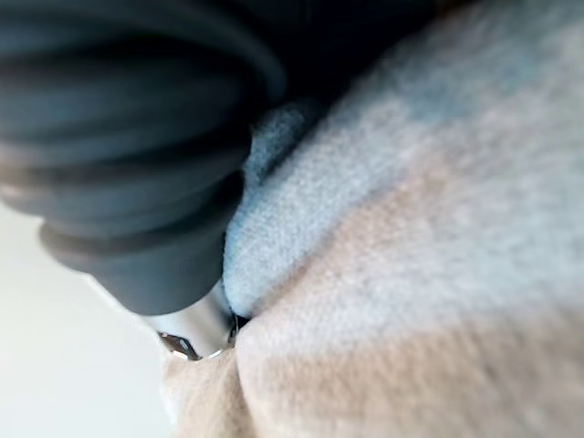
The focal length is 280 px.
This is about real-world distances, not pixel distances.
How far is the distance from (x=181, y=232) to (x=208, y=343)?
46 millimetres

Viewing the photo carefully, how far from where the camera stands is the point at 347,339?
0.199 ft

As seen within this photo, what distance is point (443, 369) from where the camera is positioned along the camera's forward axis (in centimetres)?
4.6

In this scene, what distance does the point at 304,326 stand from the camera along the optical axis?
0.069 m

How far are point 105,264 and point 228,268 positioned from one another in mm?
28

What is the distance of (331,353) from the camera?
0.206 ft

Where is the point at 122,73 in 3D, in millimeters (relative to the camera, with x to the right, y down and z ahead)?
(-23, -23, 39)

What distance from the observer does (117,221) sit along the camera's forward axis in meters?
0.056

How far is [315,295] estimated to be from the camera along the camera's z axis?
0.068 meters

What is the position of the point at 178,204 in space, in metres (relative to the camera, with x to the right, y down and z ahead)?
(-0.023, -0.006, 0.061)

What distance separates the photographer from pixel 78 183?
1.90 inches

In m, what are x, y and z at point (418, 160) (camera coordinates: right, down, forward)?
(0.026, -0.014, 0.054)

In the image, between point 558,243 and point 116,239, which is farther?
point 116,239

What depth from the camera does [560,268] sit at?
1.57 inches

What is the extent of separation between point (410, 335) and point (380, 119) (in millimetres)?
43

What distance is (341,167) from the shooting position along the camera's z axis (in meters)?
0.063

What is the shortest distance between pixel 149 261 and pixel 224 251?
1.8 centimetres

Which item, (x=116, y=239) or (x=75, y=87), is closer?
(x=75, y=87)

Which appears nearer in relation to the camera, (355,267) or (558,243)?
(558,243)

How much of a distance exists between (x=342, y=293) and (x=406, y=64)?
0.048 m
